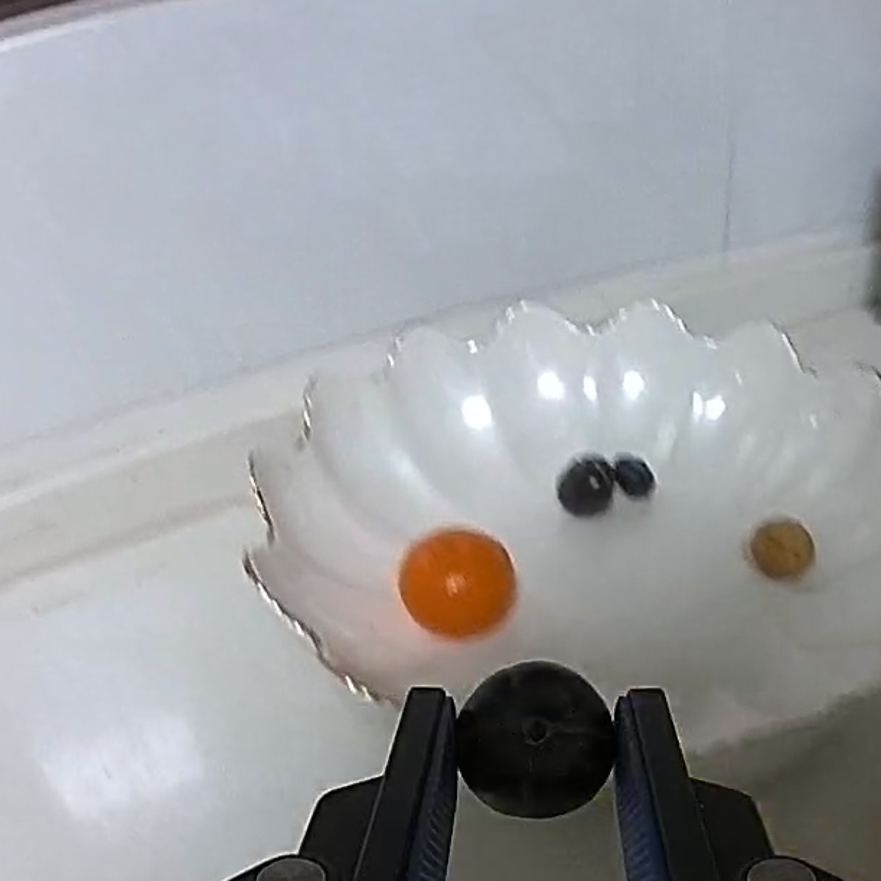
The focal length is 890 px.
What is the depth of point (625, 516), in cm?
40.2
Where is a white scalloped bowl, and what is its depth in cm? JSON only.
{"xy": [652, 591], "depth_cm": 36.3}
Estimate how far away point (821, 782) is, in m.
0.29
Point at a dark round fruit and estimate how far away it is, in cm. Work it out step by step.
Pixel: (531, 728)
Opposite edges: (535, 662), (535, 816)
Size in the image = 816 - 662 = 154 px
Physical size ≈ 2.1 cm
Distance = focal length × physical size / size in the image = 890 × 2.1 / 154 = 12.1 cm
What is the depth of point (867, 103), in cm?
53.2
